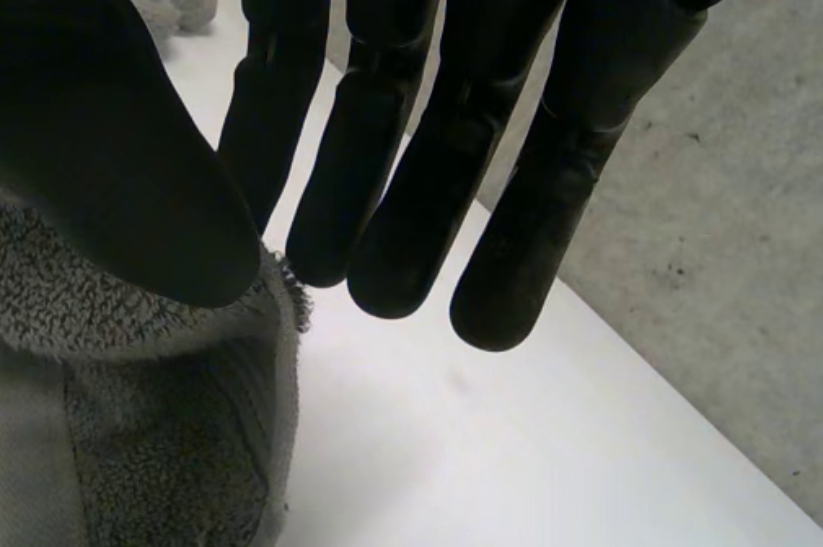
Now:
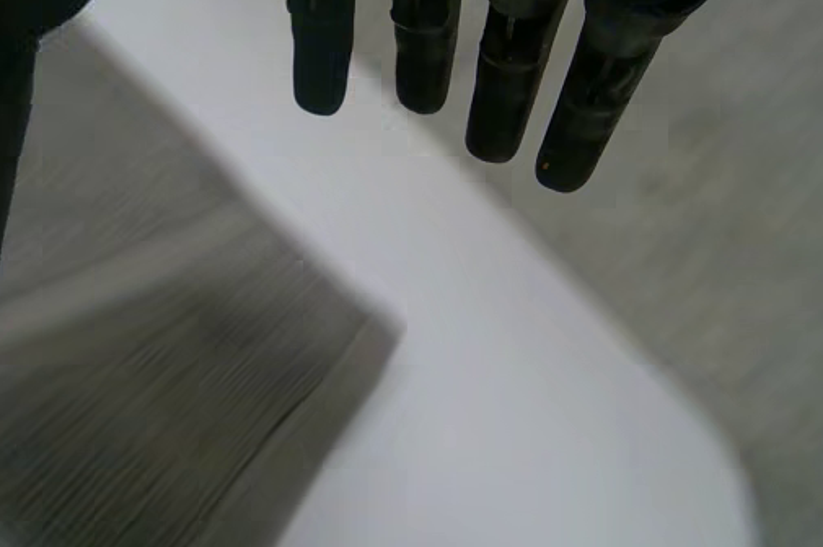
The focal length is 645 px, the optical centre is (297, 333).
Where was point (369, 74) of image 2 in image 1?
[580, 279]
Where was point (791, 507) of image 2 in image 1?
out of view
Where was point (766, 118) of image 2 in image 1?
out of view
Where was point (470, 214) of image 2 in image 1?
[705, 428]
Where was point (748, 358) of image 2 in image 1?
out of view
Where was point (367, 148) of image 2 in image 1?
[603, 362]
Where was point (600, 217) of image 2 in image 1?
out of view
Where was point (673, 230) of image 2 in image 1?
out of view
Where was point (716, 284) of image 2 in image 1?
out of view
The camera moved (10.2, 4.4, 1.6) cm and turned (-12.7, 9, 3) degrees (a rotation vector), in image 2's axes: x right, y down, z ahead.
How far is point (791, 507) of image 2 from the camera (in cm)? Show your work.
In image 1: out of view, so can't triangulate
Depth ≈ 56.9 cm
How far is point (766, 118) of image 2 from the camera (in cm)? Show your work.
In image 1: out of view, so can't triangulate
Depth ≈ 48.5 cm
